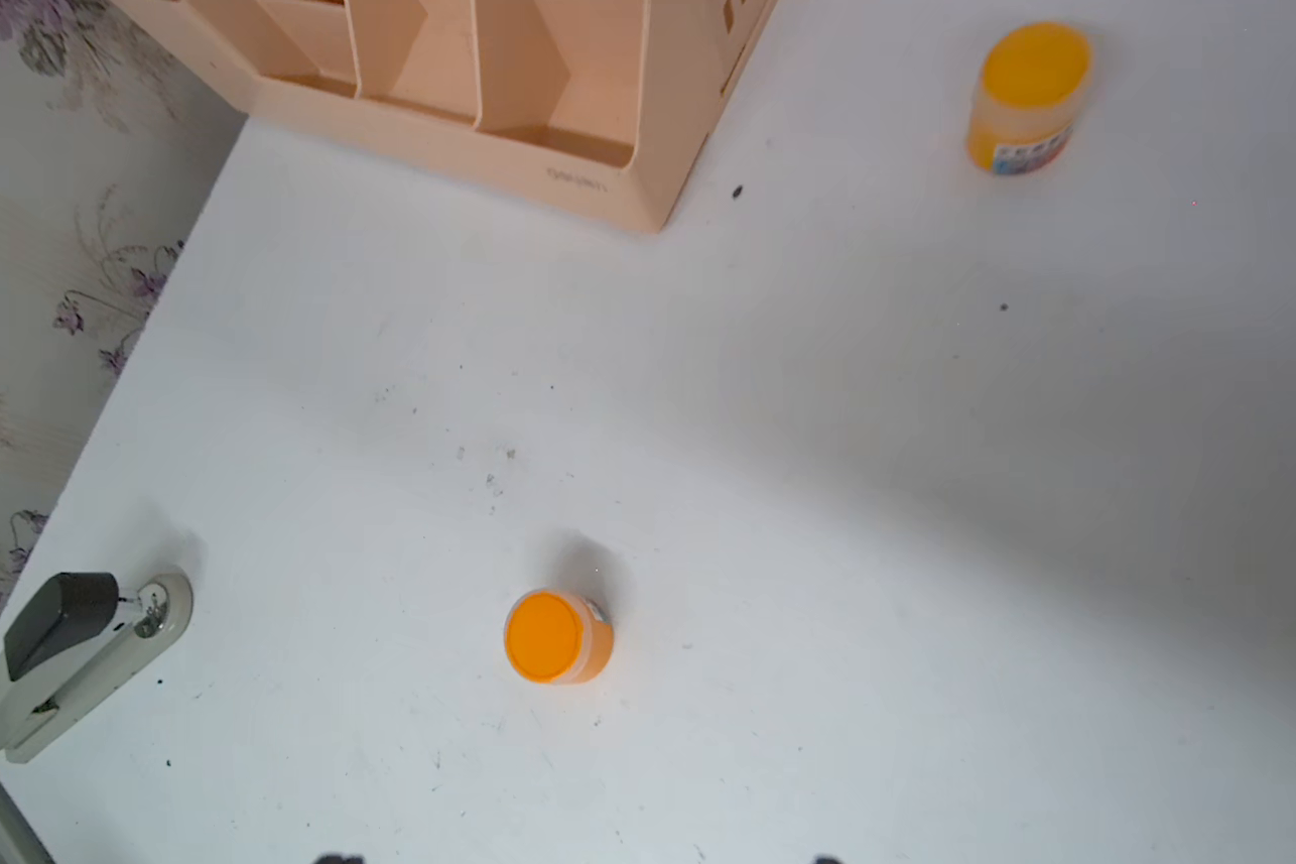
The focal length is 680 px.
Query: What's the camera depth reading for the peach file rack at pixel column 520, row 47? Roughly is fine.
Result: 30 centimeters.
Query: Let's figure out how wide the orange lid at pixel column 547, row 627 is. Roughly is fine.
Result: 3 centimeters.
